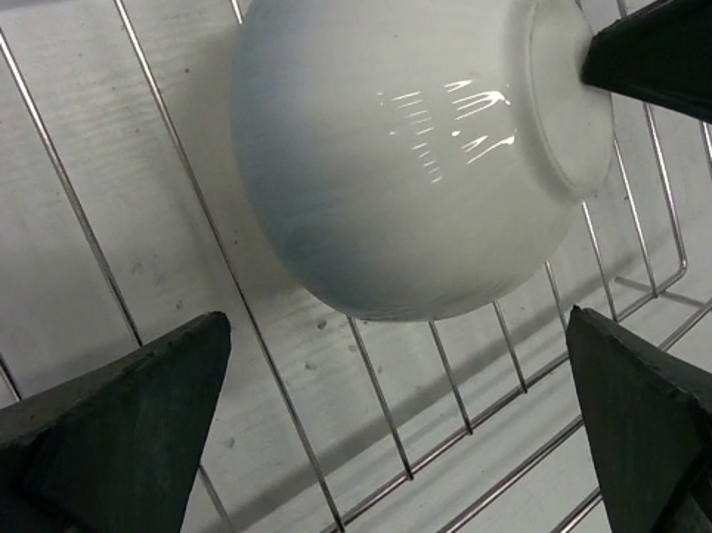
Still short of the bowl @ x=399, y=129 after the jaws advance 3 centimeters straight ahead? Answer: No.
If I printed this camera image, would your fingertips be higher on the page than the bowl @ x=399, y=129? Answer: No.
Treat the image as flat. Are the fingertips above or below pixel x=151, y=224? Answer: Below.
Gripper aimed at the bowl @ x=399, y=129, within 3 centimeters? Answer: No.
